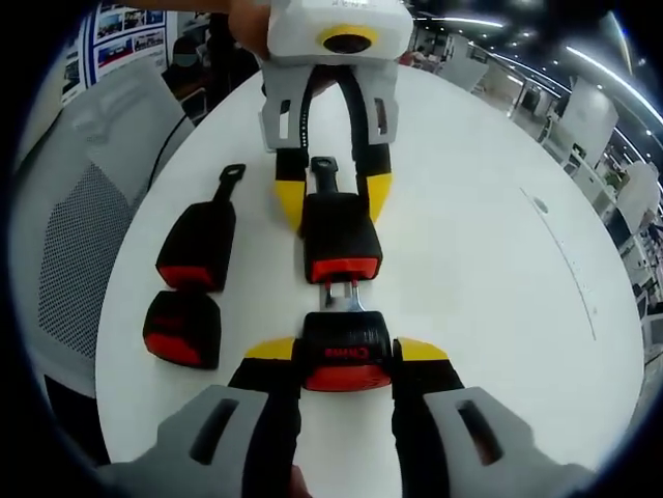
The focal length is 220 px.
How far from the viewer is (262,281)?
152 millimetres

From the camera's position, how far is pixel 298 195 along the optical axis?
148 mm

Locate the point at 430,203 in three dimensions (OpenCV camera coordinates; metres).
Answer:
(0.103, -0.048, 0.225)

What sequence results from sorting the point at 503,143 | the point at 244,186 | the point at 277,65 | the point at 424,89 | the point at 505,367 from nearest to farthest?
1. the point at 277,65
2. the point at 505,367
3. the point at 244,186
4. the point at 503,143
5. the point at 424,89

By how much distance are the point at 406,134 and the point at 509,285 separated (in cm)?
26.5

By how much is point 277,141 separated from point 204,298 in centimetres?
11.1

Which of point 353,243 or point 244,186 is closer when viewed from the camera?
point 353,243

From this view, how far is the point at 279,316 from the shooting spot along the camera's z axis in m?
0.14

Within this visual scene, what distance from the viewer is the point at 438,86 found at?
64.2cm

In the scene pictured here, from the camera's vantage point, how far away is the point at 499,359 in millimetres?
129

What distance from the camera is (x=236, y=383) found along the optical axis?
63 millimetres

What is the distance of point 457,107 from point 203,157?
2.144ft

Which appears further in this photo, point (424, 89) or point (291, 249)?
point (424, 89)

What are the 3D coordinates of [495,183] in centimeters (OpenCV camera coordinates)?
(24.9, -10.1, 26.9)

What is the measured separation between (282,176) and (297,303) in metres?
0.09

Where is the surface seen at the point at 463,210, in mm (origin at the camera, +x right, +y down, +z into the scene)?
(149, -44, 227)

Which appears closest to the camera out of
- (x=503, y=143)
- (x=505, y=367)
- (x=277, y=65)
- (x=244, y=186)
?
(x=277, y=65)

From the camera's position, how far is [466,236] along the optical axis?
0.21 metres

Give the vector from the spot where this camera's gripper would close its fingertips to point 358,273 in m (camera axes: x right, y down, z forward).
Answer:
(0.010, -0.044, 0.020)

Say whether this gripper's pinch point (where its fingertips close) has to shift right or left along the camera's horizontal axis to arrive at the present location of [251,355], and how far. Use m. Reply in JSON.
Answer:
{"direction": "left", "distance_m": 0.042}

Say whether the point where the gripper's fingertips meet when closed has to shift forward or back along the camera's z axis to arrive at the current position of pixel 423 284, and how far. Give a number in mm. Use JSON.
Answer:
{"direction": "forward", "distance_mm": 40}

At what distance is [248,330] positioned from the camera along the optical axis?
129mm

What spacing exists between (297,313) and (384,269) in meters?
0.08

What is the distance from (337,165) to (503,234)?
0.721 feet

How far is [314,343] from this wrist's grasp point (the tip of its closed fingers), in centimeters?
2.6

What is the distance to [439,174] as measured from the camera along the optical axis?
25.4cm

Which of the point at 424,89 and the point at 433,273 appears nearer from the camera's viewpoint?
the point at 433,273
